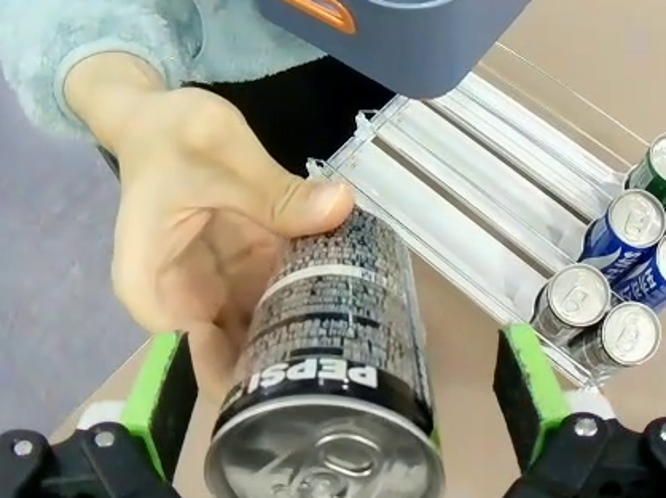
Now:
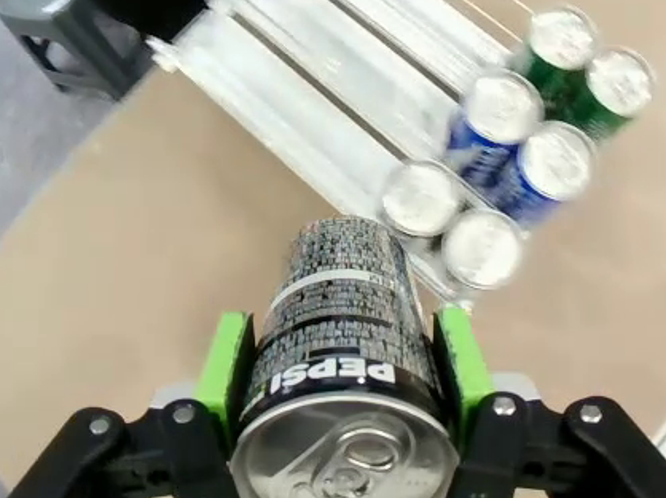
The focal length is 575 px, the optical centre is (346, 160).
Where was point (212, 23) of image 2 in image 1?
[358, 148]
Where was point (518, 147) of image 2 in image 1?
[651, 250]
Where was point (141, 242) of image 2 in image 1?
hidden
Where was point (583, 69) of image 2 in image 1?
out of view
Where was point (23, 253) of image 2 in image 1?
hidden
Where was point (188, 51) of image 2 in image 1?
[336, 172]
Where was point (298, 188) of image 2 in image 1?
[445, 295]
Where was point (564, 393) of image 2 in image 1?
out of view
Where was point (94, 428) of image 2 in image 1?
on the gripper
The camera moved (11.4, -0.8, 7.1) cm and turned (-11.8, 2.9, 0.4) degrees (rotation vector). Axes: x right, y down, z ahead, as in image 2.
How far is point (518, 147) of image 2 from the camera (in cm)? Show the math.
Match in image 1: (651, 250)
Lens distortion: too large to triangulate
Depth by eye: about 36.5 cm
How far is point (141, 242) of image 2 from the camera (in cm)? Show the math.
Match in image 1: hidden, so can't triangulate
Depth by eye: about 50.4 cm
